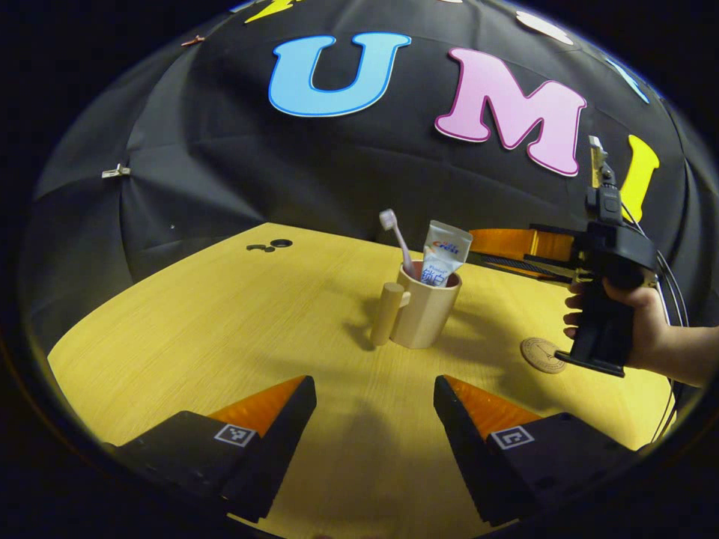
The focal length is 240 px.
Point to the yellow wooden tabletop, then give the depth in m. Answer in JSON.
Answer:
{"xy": [214, 322], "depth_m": 0.268}

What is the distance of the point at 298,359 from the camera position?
0.788 ft

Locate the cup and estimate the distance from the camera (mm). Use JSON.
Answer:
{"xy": [424, 314], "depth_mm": 252}

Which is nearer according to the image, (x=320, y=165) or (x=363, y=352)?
(x=363, y=352)

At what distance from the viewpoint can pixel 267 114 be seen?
44.3 centimetres

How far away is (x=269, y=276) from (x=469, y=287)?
1.266 ft

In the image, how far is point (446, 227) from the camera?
0.228 meters

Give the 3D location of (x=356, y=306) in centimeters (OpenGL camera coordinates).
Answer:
(-0.4, -6.2, -35.0)

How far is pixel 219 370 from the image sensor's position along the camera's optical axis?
20.1cm

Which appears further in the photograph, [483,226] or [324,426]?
[483,226]

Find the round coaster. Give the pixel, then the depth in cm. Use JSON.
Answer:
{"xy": [541, 354], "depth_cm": 25.9}

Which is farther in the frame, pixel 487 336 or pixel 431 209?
pixel 431 209

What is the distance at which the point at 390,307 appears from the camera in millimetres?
226

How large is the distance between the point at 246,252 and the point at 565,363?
2.094 ft

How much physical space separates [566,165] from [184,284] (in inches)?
32.32

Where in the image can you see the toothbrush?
(407, 260)

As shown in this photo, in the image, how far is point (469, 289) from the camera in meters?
0.441

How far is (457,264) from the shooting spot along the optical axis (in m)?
0.232

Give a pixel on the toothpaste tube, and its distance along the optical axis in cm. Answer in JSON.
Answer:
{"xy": [444, 254], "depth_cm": 23.7}

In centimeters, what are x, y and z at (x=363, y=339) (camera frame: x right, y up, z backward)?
(0.4, -9.8, -28.4)

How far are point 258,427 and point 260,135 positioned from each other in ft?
2.136

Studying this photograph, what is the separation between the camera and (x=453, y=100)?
347mm
